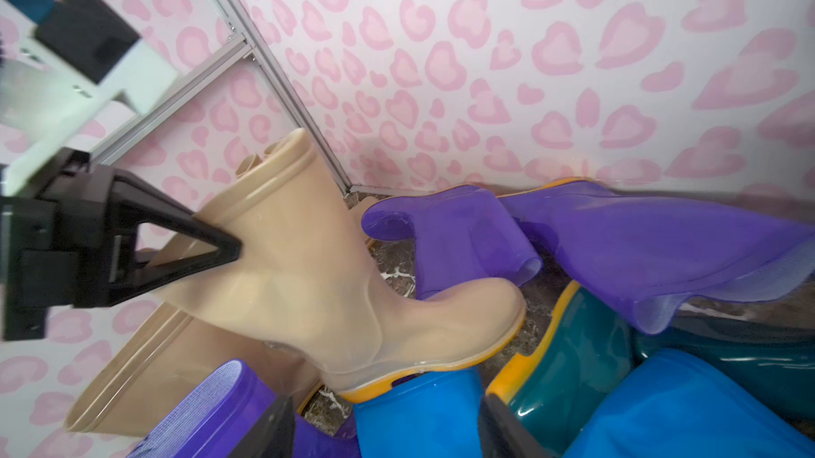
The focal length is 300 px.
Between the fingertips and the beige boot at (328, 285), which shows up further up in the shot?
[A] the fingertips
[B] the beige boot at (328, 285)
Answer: B
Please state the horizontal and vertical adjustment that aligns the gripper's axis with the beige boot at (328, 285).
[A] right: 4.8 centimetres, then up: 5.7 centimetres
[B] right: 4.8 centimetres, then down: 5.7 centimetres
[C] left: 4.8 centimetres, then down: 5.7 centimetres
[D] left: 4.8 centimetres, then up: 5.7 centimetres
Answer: C
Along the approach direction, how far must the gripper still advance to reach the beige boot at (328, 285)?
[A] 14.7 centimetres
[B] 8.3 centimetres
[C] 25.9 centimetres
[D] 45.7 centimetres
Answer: A
